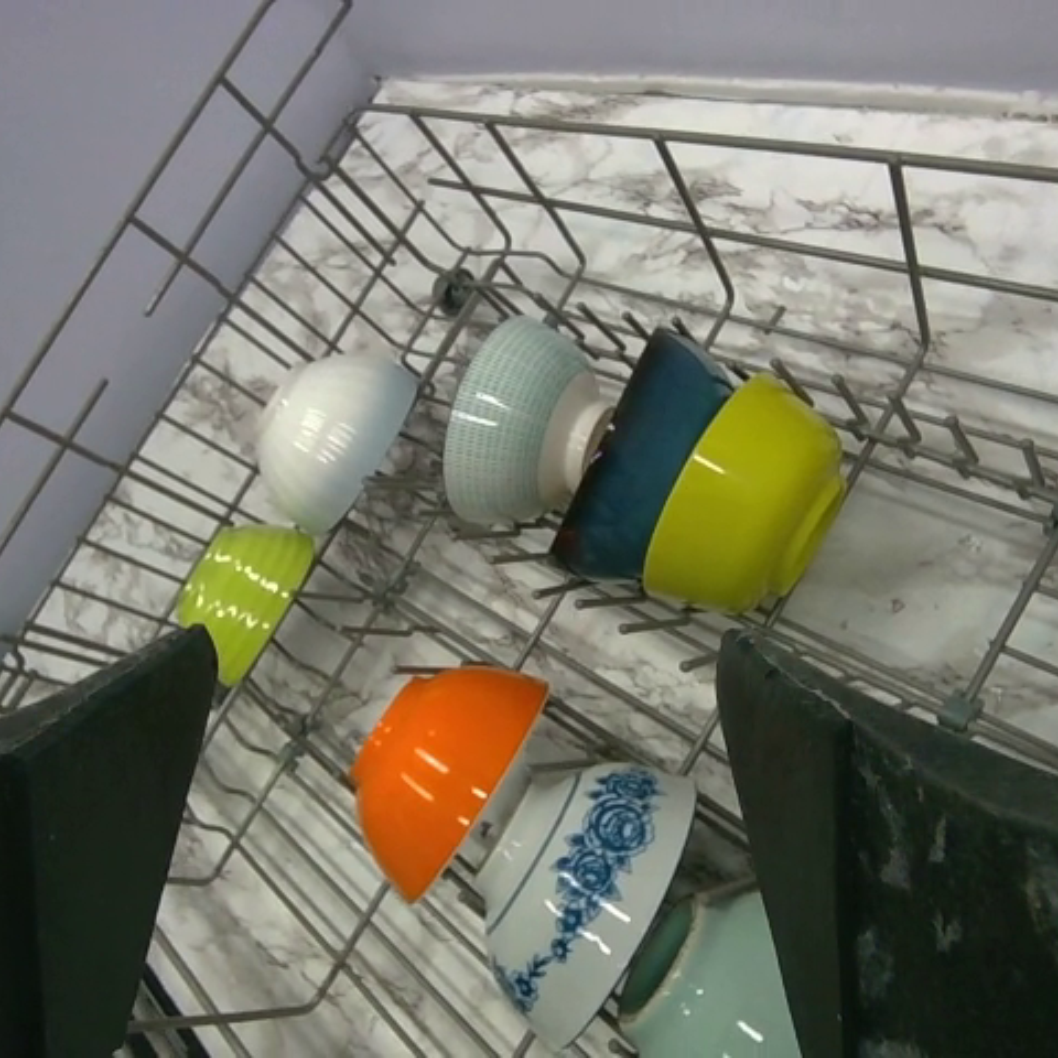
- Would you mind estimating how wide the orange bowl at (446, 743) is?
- 9.6 cm.
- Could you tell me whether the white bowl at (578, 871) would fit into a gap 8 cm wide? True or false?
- True.
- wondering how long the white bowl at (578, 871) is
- 9.9 cm.
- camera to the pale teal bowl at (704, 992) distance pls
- 27.4 cm.
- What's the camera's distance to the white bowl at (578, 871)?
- 30.8 cm.
